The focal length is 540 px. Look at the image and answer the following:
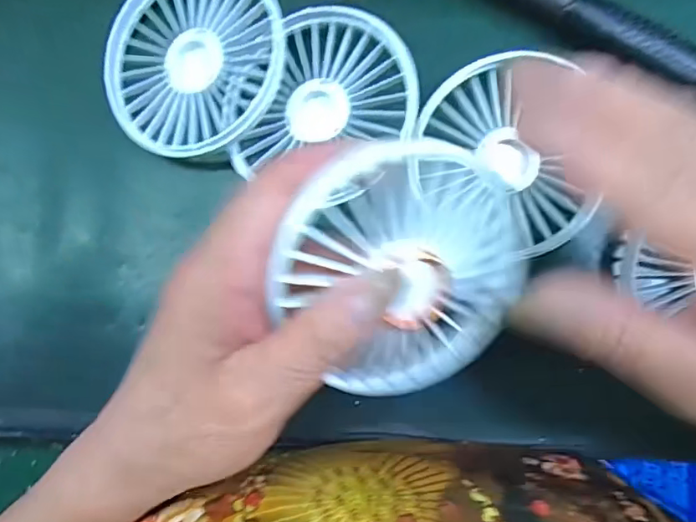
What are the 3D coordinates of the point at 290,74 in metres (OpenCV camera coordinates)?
(-0.029, -0.085, 0.268)

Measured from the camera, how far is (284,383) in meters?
0.156

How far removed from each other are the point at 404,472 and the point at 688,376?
0.100 m

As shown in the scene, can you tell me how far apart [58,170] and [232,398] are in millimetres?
183

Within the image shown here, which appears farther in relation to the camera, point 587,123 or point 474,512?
point 474,512

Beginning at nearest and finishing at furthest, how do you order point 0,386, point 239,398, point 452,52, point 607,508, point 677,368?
point 239,398 < point 677,368 < point 607,508 < point 0,386 < point 452,52

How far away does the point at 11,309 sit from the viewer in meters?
0.259

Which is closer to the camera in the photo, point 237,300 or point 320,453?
point 237,300

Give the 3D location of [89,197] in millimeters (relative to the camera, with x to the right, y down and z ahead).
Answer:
(-132, -32, 269)

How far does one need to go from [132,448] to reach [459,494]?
121mm

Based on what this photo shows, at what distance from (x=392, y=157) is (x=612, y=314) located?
0.270 feet

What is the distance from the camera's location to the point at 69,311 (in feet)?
0.862

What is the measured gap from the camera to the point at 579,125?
168 millimetres

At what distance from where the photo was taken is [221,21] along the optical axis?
0.266 meters

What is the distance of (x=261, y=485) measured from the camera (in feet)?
0.658

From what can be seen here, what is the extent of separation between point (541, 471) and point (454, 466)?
3.8cm

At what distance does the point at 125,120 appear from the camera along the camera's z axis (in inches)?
10.48

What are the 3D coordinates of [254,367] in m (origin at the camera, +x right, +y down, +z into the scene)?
(-0.028, 0.032, 0.155)

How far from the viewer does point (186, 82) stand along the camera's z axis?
26.4cm

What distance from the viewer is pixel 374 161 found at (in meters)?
0.169

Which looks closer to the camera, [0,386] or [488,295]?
[488,295]

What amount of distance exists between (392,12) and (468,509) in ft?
0.775

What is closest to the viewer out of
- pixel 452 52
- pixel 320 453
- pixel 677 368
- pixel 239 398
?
pixel 239 398
